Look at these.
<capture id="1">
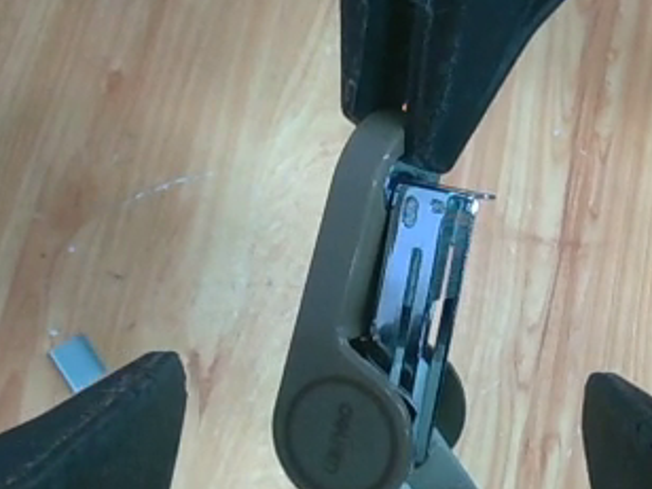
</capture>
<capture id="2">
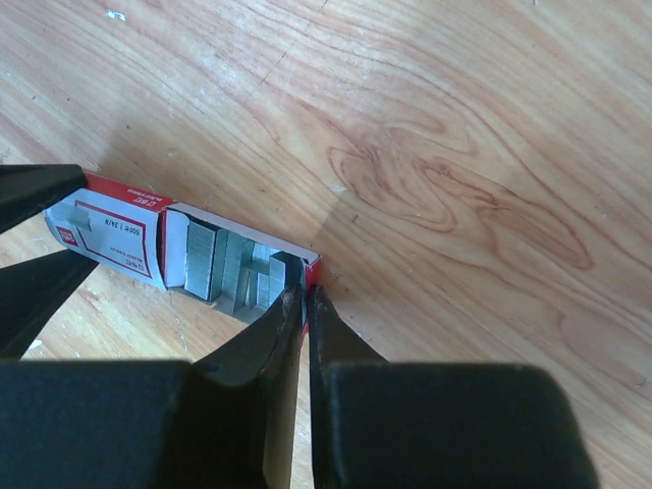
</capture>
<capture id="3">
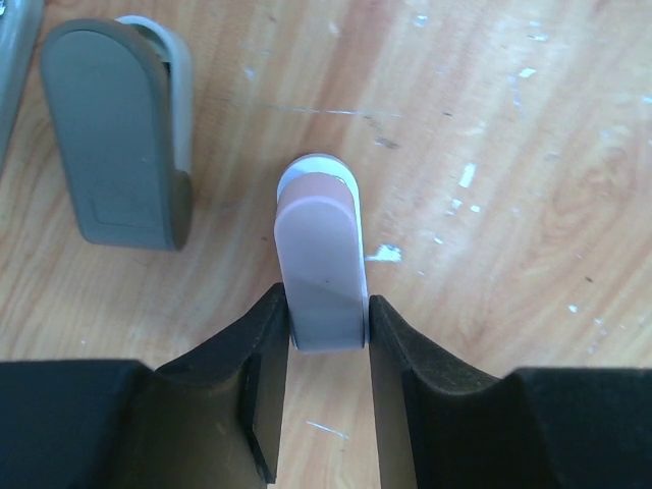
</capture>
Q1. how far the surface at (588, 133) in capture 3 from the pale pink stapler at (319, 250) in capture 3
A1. Roughly 11.0 centimetres in a straight line.

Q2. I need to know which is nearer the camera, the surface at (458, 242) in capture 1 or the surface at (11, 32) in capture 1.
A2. The surface at (458, 242) in capture 1 is closer to the camera.

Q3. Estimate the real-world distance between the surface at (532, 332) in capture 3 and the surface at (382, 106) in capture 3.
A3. ~11.7 centimetres

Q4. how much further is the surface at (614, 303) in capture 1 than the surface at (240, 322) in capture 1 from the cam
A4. The surface at (614, 303) in capture 1 is 5.0 centimetres farther back.

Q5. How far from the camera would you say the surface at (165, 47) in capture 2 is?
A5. About 14.3 centimetres from the camera.

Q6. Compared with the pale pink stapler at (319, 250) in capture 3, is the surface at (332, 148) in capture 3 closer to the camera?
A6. no

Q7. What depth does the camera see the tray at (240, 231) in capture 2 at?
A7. I'd estimate 15.2 centimetres.

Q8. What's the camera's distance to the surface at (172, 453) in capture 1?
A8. The surface at (172, 453) in capture 1 sits about 14.7 centimetres away.

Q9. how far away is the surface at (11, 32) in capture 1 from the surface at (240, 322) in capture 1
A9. approx 13.0 centimetres

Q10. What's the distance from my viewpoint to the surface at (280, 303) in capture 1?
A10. 31.2 centimetres, roughly.

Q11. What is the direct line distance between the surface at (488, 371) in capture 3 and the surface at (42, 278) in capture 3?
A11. The distance is about 19.2 centimetres.

